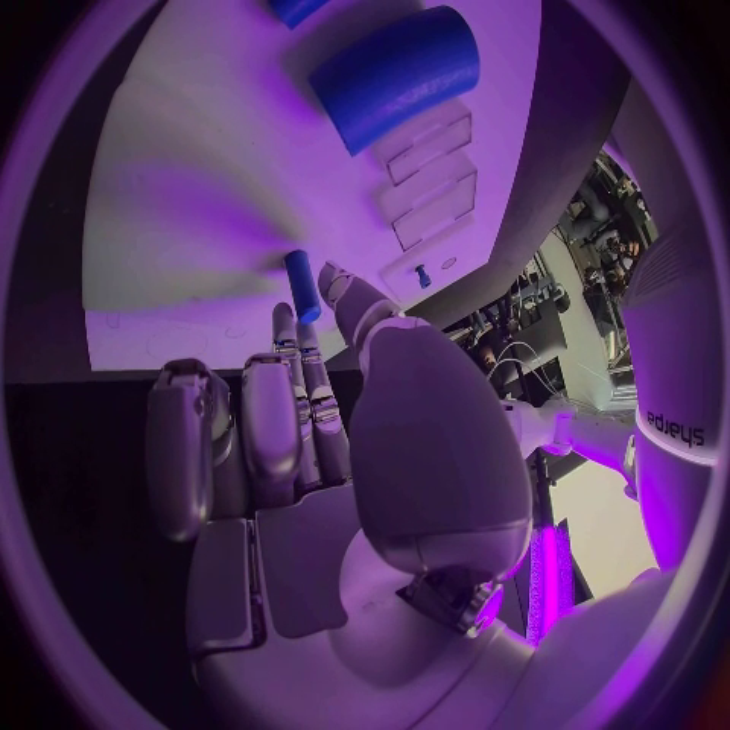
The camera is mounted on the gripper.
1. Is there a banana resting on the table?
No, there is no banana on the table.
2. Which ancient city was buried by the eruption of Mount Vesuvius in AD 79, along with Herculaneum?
Pompeii was buried by the eruption.
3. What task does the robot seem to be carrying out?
The robot hand seems to be picking up or handling a small object at the table.
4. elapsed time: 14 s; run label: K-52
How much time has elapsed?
14 seconds
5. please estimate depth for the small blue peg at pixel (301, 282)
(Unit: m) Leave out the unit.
0.122
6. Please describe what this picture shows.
A grey robotic hand reaches toward a pale table holding blue objects and clear pieces under purple light, with a cluttered room in the background.
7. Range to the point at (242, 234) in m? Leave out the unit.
0.103
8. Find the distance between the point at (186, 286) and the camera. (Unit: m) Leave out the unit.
0.109
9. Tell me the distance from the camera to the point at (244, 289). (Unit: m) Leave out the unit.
0.144
